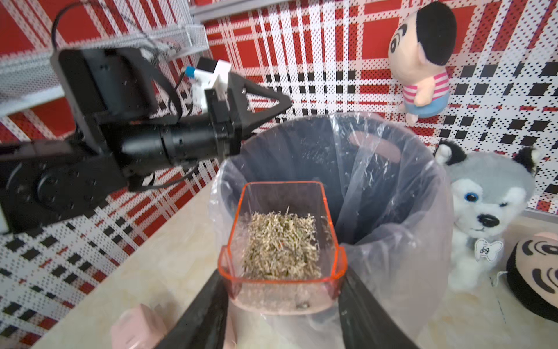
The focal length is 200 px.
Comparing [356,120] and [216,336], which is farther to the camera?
[356,120]

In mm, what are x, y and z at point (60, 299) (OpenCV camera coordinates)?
(-523, 283, 463)

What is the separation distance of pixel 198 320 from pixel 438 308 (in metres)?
0.439

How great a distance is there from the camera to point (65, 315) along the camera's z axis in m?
0.438

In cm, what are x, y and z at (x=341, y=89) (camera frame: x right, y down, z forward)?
(16.7, -21.0, 53.6)

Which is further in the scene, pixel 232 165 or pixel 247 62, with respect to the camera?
pixel 247 62

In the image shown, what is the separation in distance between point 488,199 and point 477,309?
19.4 centimetres

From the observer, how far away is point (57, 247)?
44.2 cm

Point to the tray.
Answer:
(284, 197)

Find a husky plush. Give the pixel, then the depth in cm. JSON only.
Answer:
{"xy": [488, 205], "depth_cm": 27.0}

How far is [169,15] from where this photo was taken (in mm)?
550

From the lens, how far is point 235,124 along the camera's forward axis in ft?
0.710

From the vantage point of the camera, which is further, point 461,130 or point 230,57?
point 230,57

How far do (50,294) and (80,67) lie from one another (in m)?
0.571

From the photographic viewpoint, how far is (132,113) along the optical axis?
19.0 cm

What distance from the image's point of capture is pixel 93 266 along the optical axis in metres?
0.506

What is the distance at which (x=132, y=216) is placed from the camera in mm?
567

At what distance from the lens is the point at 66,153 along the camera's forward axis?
166mm

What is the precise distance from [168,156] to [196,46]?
46.8 centimetres
